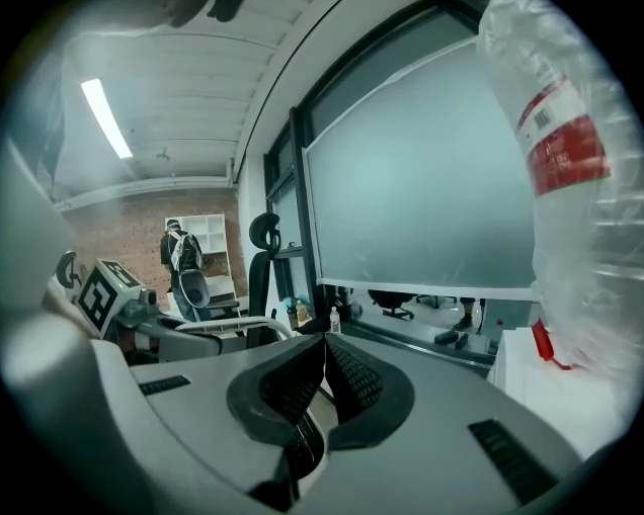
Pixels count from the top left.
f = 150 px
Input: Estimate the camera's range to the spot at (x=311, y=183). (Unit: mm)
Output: around 1298 millimeters
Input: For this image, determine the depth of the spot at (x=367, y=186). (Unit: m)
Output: around 0.853 meters
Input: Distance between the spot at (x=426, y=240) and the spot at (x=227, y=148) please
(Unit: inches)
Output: around 116.0 inches
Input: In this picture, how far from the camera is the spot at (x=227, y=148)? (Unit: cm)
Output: around 194.7 centimeters
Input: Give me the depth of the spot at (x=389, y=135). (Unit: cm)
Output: around 66.3 centimeters
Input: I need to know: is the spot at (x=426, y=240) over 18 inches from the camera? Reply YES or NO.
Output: YES
